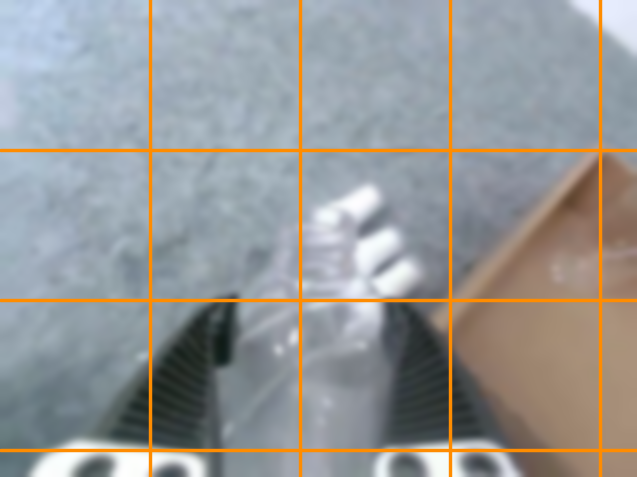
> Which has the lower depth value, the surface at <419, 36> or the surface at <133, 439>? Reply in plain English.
Of the surface at <133, 439> and the surface at <419, 36>, the one nearer the lens is the surface at <133, 439>.
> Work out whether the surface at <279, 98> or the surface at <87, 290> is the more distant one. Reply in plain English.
Comparing the surface at <279, 98> with the surface at <87, 290>, the object at greater depth is the surface at <279, 98>.
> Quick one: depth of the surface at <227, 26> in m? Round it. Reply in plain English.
Measured from the camera, the surface at <227, 26> is 0.31 meters away.
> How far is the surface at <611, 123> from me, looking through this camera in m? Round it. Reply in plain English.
Relative to the camera, the surface at <611, 123> sits at a depth of 0.32 meters.
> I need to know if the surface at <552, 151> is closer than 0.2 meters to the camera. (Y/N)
N.
